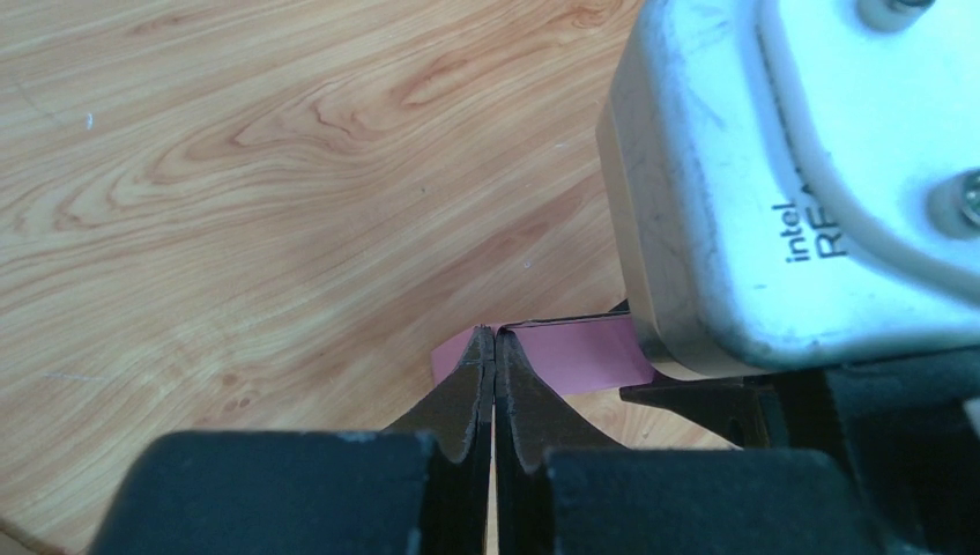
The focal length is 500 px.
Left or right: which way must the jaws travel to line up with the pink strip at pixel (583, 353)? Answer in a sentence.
I'm going with right.
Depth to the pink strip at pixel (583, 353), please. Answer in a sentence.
I'd estimate 15.9 cm.
